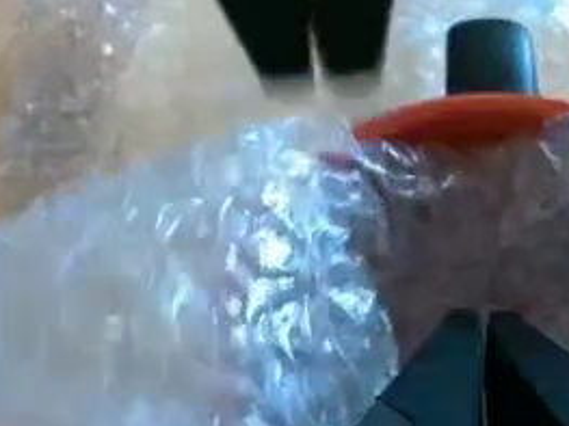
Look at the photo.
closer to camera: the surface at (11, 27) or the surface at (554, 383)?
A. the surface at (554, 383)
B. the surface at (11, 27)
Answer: A.
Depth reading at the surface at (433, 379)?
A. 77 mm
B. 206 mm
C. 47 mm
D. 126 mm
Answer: A.
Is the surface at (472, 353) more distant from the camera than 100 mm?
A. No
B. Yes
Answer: A.
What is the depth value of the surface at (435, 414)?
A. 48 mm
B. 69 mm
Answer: B.
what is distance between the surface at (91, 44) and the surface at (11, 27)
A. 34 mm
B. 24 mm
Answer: B.
